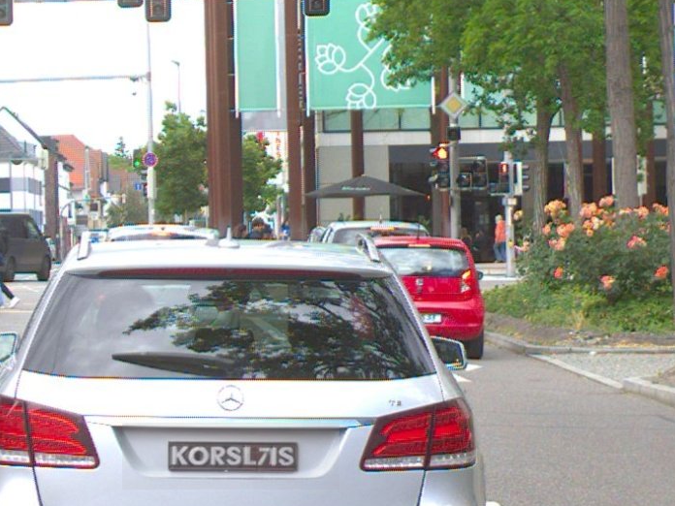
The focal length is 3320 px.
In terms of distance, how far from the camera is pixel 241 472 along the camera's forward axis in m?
10.8

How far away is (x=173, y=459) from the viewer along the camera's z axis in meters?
10.7

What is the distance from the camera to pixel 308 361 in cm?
1106

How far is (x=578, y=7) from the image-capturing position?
2007 inches

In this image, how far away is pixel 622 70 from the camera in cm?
5125

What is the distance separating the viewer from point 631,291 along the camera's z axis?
44226 mm

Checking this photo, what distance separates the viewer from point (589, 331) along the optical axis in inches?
1665
